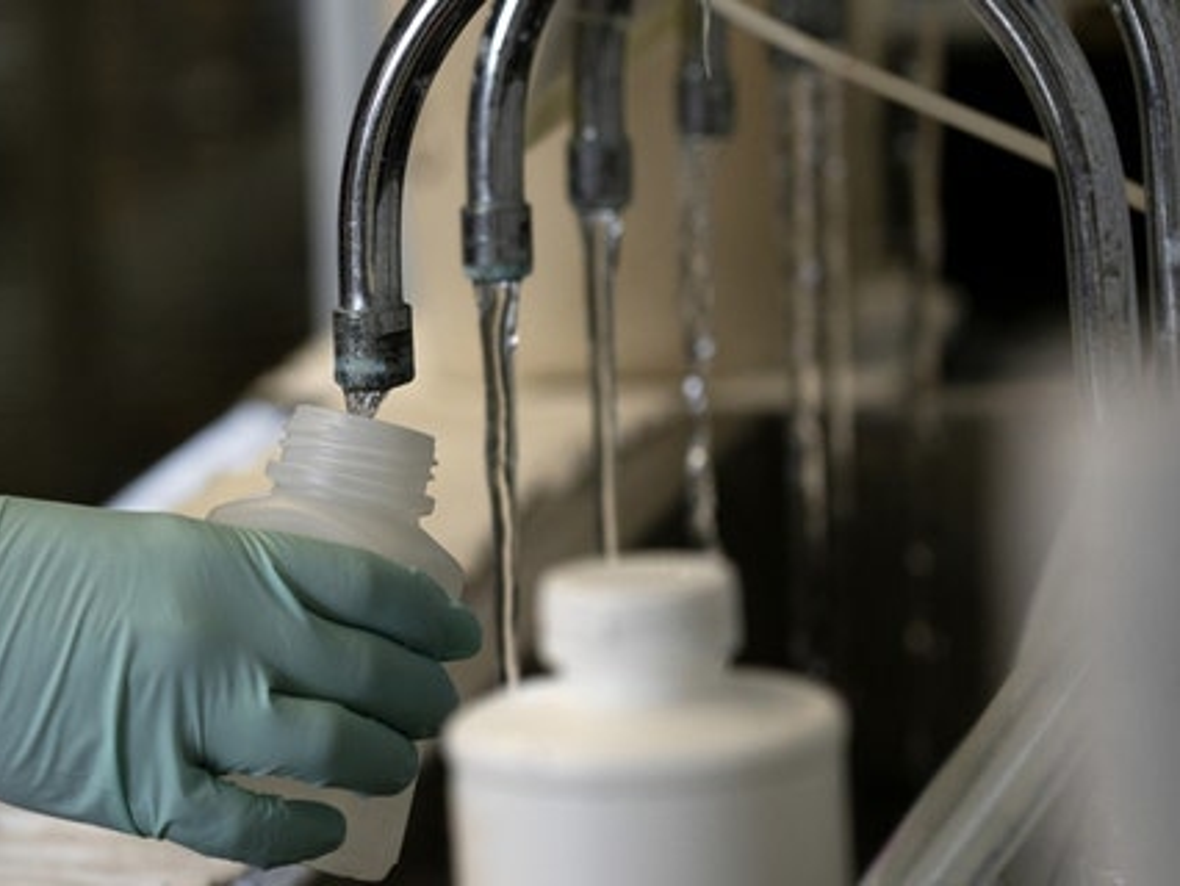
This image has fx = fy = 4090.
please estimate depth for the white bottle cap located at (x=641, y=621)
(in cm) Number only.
94.3
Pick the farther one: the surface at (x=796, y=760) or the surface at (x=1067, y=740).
surface at (x=1067, y=740)
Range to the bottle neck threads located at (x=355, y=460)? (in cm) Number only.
122.0
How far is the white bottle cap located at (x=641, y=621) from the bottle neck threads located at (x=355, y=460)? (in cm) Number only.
28.6
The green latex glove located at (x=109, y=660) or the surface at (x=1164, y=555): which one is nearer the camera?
surface at (x=1164, y=555)
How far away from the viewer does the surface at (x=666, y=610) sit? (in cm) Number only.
94.5
